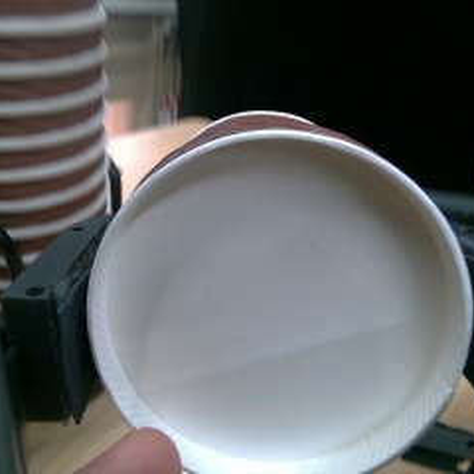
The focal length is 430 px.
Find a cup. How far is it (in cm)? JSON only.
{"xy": [279, 311], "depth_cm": 8.5}
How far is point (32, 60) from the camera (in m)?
0.15
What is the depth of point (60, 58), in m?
0.16
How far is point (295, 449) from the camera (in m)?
0.09
